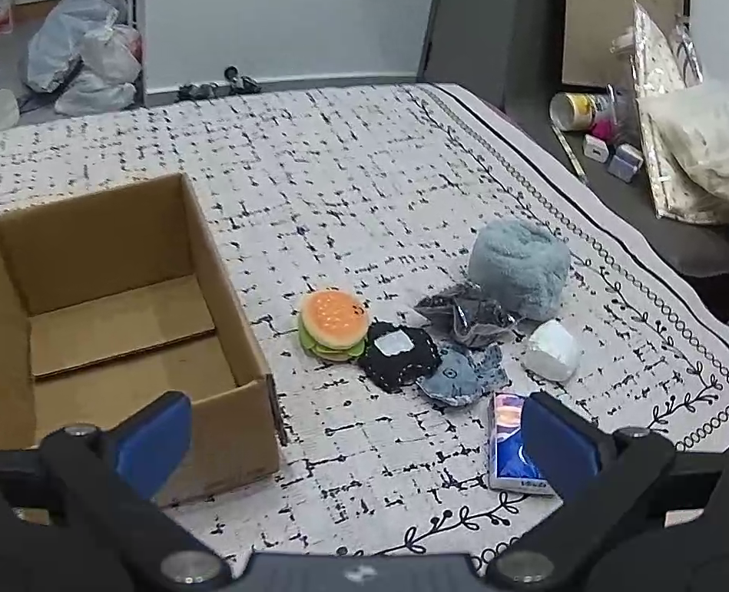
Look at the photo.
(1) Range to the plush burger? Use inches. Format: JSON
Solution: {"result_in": 15.7}
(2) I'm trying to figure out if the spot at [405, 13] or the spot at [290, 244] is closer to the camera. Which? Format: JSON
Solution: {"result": "spot at [290, 244]"}
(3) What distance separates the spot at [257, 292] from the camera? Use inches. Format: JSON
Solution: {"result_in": 17.9}
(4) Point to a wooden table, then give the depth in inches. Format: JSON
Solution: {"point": null, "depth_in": null}
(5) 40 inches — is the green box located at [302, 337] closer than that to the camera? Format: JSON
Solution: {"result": null}
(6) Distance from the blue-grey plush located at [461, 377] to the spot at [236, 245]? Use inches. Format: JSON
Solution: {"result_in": 9.1}
